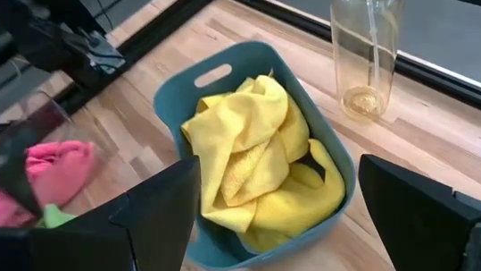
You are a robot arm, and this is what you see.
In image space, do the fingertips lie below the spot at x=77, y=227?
No.
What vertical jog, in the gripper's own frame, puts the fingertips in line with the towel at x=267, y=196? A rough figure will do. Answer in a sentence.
Shift 15 cm down to line up.
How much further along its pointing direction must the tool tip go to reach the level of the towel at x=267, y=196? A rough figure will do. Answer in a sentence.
It's 19 cm.
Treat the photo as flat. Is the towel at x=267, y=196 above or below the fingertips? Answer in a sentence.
The towel at x=267, y=196 appears below the fingertips in the photo.
